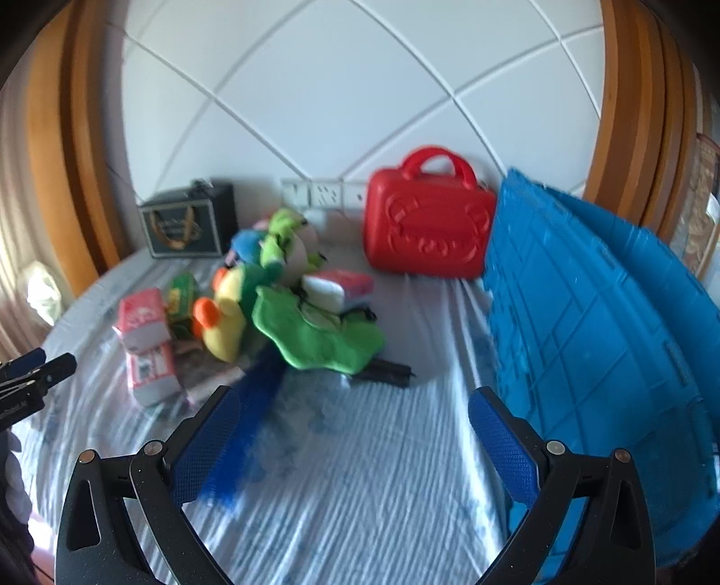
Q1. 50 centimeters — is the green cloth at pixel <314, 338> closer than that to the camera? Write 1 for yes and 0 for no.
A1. 1

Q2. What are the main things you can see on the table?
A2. There is a red case, a large blue plastic container, a pile of plush toys, a dark box and some small pink and white boxes.

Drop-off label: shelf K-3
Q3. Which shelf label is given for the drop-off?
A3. Shelf K-3

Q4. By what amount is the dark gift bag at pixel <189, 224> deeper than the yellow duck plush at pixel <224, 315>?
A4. 19.2 centimeters.

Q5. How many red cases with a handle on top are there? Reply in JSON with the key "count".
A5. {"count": 1}

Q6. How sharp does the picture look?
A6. The picture is somewhat soft and blurry, especially around the objects on the table.

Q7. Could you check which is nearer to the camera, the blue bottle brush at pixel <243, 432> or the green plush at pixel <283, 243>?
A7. The blue bottle brush.

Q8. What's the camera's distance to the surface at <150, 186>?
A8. 62.6 centimeters.

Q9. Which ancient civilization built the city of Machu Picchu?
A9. The Inca built Machu Picchu in the 15th century.

